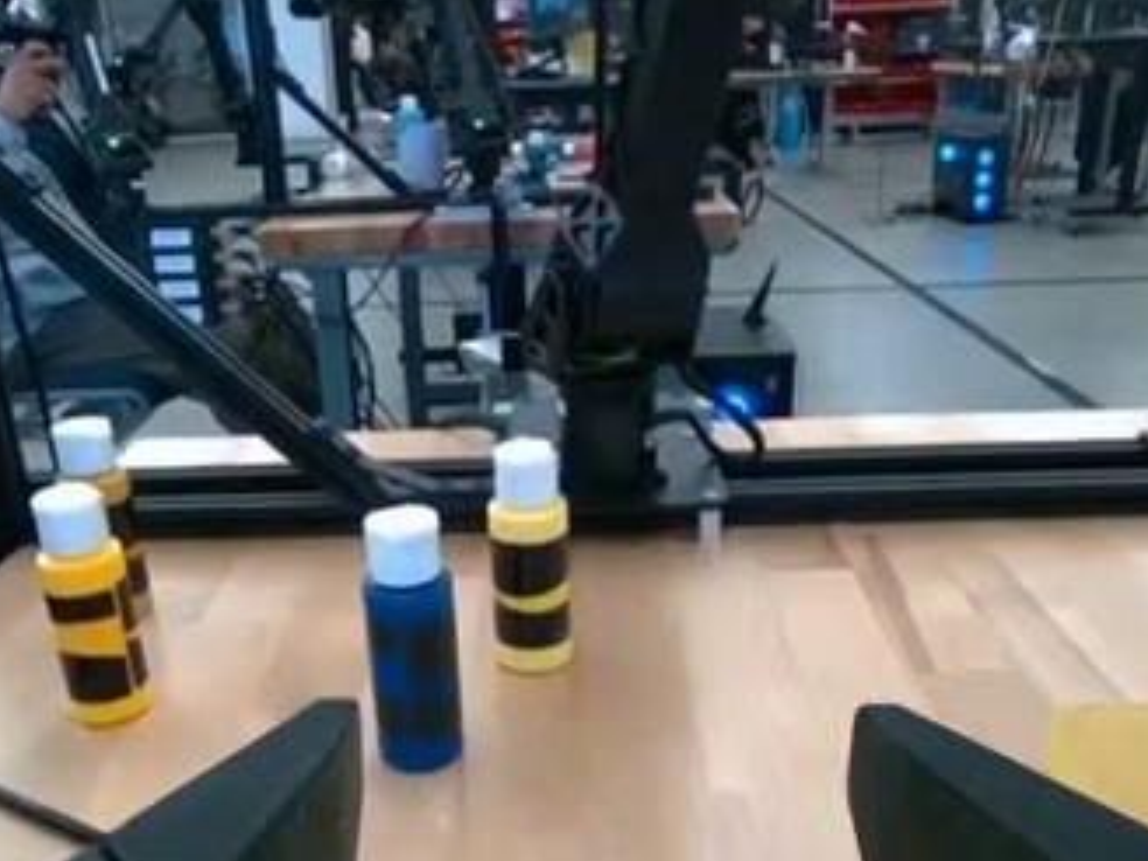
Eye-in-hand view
[request] Suppose the picture is spun 180°: on which side of the small yellow bottle at pixel 78,551 does the blue bottle at pixel 404,579 land, left or right?
[reply] Left
[request] If crop_x is updated from the small yellow bottle at pixel 78,551's center x to the blue bottle at pixel 404,579's center x, does the crop move toward the left or right?
[reply] Right
